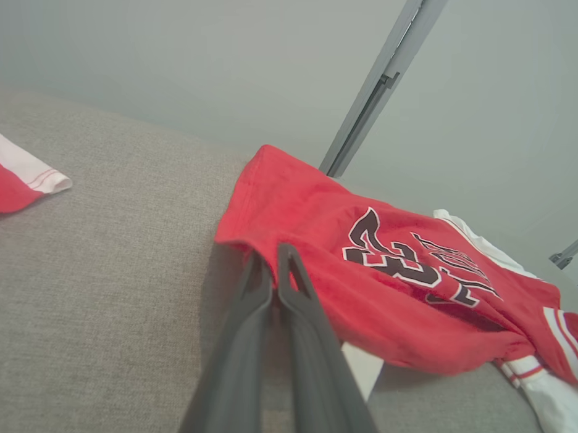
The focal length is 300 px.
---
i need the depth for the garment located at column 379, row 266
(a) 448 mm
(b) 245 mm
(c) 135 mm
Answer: (b) 245 mm
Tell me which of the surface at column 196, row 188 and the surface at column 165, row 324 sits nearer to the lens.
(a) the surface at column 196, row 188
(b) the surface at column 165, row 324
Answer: (b) the surface at column 165, row 324
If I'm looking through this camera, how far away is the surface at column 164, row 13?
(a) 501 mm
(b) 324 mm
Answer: (a) 501 mm
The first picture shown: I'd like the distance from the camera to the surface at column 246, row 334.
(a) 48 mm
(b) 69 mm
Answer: (b) 69 mm
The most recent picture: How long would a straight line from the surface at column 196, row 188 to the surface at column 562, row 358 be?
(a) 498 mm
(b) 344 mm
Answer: (b) 344 mm
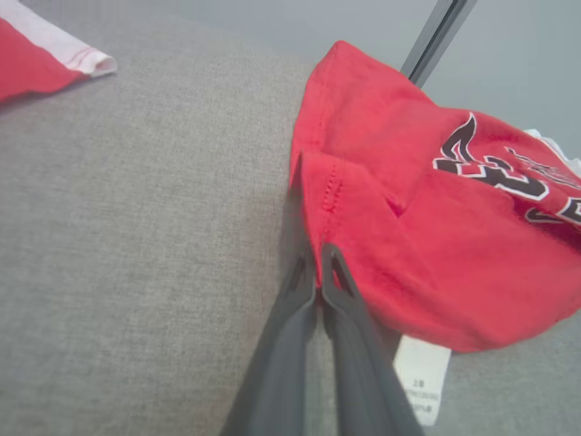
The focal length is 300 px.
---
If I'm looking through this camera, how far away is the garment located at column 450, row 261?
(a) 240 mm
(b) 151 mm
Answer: (b) 151 mm
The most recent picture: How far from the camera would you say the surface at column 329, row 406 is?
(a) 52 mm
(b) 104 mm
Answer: (b) 104 mm
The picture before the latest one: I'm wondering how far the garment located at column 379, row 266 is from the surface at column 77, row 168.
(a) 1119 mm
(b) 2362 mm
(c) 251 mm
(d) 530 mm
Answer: (c) 251 mm
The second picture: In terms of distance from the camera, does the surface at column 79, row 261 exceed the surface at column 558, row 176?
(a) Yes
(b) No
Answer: (b) No
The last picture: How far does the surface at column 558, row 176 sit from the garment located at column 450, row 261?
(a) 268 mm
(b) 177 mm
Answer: (b) 177 mm
